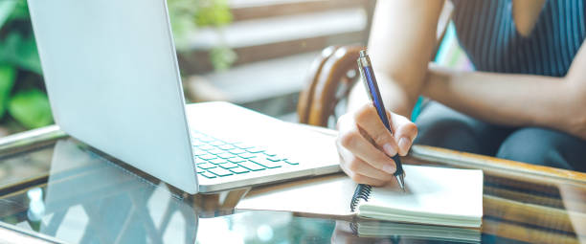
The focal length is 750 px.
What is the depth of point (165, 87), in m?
0.64
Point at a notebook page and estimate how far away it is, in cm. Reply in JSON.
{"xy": [431, 196], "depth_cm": 67.2}
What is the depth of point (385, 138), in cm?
68.6
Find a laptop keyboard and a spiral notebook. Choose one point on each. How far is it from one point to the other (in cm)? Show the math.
Laptop keyboard: at (232, 157), depth ≈ 74.6 cm
Spiral notebook: at (384, 202), depth ≈ 65.9 cm
Gap in the image plane ≈ 14.6 cm
Depth gap = 74.6 - 65.9 = 8.7 cm
Straight-line distance = √(gap in the image plane² + depth gap²) = √(14.6² + 8.7²) = 17.0 cm
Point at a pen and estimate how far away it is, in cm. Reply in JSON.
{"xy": [378, 106], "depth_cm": 69.1}
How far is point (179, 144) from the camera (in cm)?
64.9
